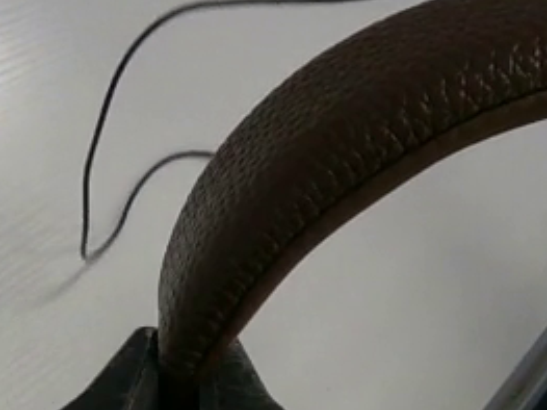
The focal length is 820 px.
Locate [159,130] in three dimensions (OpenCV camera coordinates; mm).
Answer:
(-65, -42, 460)

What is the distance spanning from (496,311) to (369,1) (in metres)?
0.244

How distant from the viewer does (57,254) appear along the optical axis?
402 millimetres

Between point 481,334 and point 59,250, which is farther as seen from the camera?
point 481,334

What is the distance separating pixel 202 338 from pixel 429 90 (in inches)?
1.72

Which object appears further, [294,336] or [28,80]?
[294,336]

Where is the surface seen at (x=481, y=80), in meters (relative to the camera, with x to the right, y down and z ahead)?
(0.025, -0.015, 0.101)

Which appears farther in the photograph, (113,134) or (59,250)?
(113,134)

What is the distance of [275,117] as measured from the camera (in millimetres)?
113

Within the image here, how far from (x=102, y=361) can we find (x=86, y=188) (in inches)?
3.55

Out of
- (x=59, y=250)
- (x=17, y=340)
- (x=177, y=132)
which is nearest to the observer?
(x=17, y=340)

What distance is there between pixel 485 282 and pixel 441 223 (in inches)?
2.25

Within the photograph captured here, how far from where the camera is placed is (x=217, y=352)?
0.366 feet

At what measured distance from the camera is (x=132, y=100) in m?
0.454

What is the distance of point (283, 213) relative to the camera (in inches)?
4.12

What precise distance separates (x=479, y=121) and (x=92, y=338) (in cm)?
33.1

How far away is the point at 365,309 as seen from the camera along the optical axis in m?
0.525

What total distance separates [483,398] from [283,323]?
0.182 m

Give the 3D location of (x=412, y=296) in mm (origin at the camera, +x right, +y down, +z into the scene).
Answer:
(93, 62, 555)

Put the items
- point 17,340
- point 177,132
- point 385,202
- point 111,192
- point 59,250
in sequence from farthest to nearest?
point 385,202 → point 177,132 → point 111,192 → point 59,250 → point 17,340

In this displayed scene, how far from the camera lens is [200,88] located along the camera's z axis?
1.595 feet

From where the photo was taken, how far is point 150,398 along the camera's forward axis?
0.106m

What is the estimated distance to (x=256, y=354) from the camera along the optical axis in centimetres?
46.3
